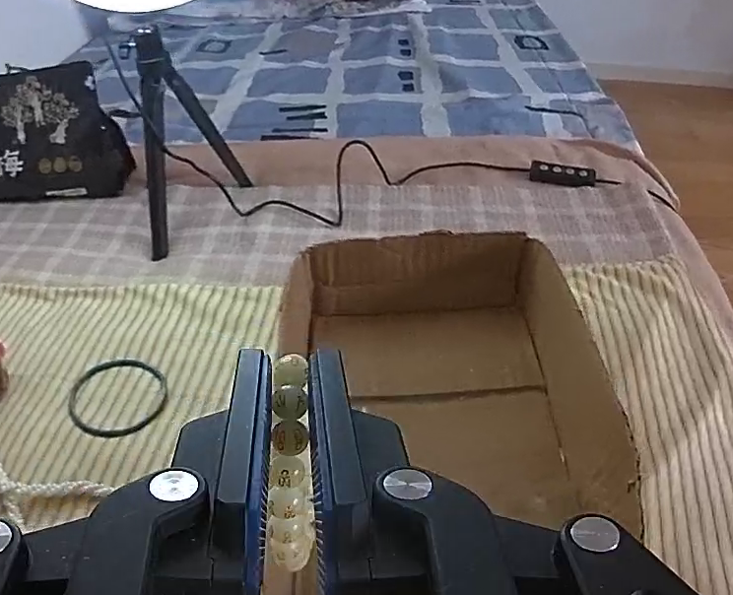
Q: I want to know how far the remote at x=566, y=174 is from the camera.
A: 57.5 cm
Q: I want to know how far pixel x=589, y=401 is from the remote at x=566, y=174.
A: 31.9 cm
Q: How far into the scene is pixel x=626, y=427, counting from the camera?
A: 28.1 cm
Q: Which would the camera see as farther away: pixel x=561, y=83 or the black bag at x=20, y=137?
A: pixel x=561, y=83
